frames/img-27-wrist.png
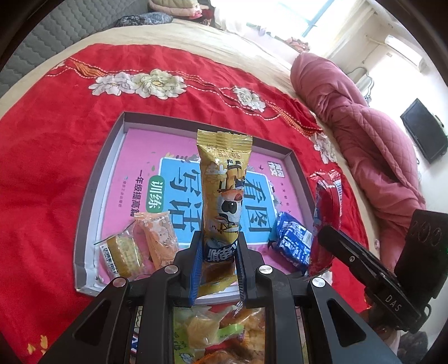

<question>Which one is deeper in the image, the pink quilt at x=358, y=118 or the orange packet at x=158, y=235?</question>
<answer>the pink quilt</answer>
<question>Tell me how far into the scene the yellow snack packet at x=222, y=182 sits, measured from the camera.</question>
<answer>around 3.8 inches</answer>
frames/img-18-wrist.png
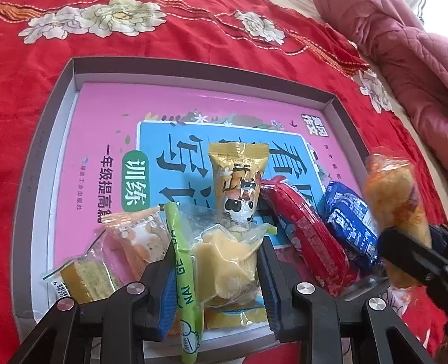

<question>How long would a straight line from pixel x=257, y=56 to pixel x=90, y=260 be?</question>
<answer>around 11.7 inches</answer>
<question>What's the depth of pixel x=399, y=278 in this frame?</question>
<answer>around 4.1 inches</answer>
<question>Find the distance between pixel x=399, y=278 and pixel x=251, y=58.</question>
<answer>around 11.3 inches</answer>
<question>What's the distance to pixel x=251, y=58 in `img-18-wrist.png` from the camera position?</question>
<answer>around 11.0 inches</answer>
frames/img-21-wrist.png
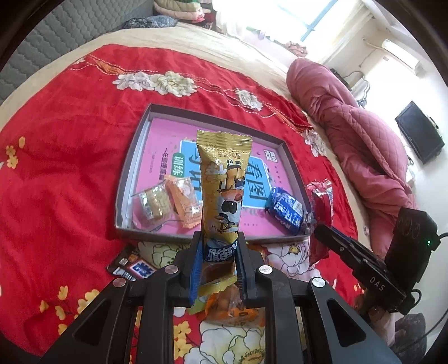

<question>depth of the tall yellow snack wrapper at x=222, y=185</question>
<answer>around 3.8 inches</answer>
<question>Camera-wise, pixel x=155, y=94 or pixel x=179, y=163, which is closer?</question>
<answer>pixel x=179, y=163</answer>
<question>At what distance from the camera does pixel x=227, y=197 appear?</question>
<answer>around 3.9 inches</answer>
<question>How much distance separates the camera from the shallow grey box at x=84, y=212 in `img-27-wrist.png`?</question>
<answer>around 4.8 inches</answer>
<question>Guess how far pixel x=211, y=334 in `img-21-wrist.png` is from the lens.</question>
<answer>around 5.8 inches</answer>
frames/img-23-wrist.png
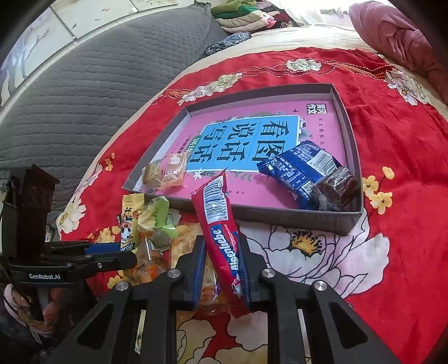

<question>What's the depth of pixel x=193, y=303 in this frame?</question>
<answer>around 2.5 inches</answer>
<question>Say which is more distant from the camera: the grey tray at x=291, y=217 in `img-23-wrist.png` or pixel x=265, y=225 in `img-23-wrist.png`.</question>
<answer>pixel x=265, y=225 in `img-23-wrist.png`</answer>
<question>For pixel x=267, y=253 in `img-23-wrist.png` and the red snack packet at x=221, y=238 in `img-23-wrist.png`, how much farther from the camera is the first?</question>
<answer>around 1.0 inches</answer>
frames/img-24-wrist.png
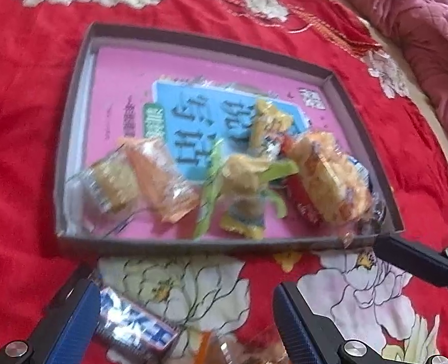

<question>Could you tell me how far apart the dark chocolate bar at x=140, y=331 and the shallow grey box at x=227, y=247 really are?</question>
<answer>around 3.0 inches</answer>
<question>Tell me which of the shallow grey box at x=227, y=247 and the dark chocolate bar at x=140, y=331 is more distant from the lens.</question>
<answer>the shallow grey box</answer>
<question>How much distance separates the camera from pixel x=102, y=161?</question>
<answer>around 7.7 inches</answer>
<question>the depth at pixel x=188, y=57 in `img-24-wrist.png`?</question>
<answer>around 12.8 inches</answer>
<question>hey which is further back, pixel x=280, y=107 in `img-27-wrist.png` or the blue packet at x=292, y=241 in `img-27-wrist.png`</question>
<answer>pixel x=280, y=107 in `img-27-wrist.png`</answer>
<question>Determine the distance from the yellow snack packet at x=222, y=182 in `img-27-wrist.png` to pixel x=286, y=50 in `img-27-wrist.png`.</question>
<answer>around 111.7 inches</answer>
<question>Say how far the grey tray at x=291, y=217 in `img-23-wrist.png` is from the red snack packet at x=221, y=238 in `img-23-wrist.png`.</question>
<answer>around 2.2 inches</answer>
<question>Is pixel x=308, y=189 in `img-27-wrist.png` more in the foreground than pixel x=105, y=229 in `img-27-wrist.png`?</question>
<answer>no</answer>
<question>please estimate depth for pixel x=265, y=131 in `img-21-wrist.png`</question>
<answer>around 15.9 inches</answer>
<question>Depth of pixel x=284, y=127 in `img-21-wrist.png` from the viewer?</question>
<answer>around 17.6 inches</answer>
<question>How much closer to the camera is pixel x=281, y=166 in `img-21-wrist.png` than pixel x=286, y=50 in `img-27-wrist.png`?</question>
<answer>55.7 inches</answer>
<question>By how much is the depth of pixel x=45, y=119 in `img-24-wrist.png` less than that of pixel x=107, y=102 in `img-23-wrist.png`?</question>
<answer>13.8 inches</answer>
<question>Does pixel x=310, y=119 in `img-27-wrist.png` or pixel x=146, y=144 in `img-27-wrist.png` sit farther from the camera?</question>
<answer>pixel x=310, y=119 in `img-27-wrist.png`</answer>
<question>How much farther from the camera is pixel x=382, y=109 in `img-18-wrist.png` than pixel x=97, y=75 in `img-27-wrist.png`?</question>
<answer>6.6 inches</answer>
